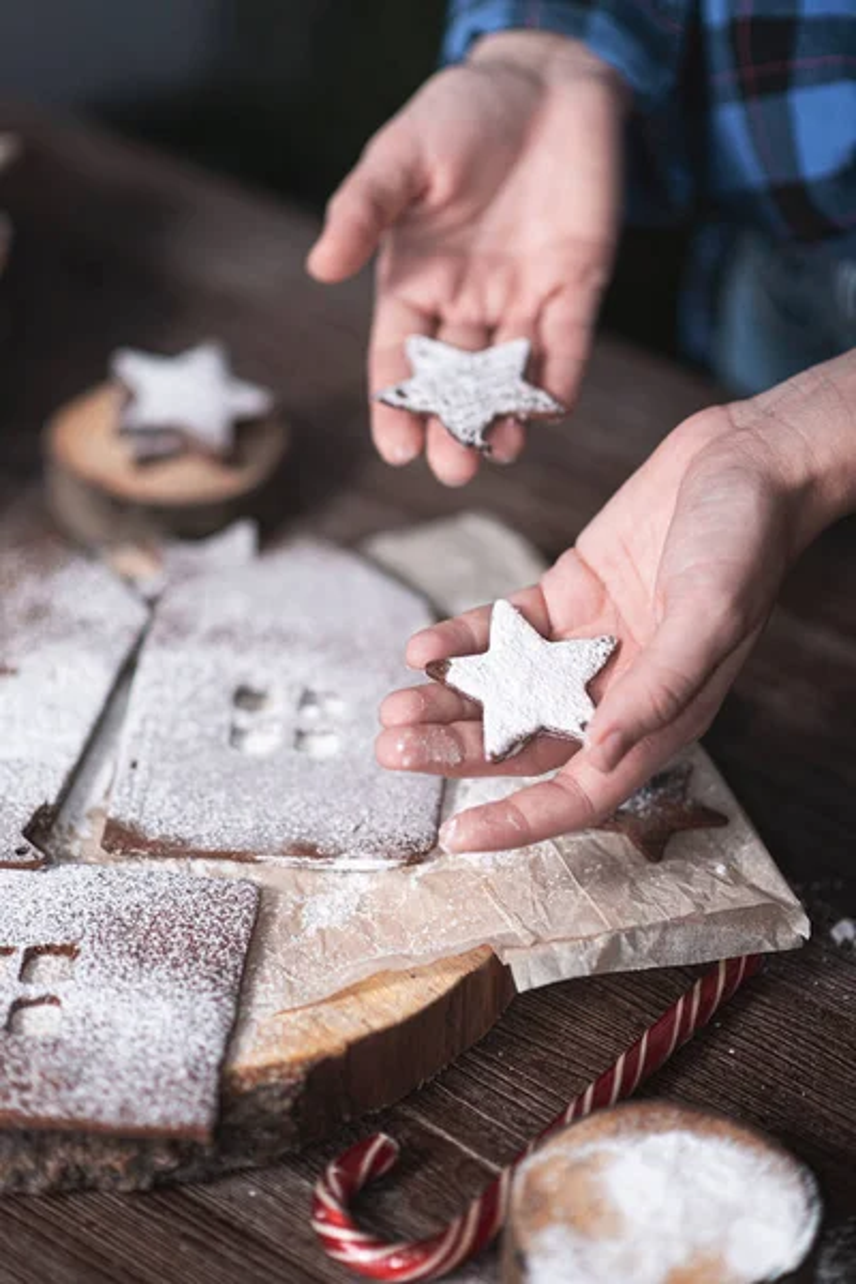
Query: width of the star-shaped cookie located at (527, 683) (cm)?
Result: 5.9 centimetres
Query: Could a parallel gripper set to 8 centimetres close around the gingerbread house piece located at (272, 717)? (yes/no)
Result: no
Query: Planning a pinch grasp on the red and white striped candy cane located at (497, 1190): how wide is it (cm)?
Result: 4.7 centimetres
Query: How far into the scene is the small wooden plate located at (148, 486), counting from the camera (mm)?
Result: 929 millimetres
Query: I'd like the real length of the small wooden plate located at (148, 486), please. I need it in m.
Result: 0.099 metres
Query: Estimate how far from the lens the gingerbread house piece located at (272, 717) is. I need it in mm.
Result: 803 millimetres
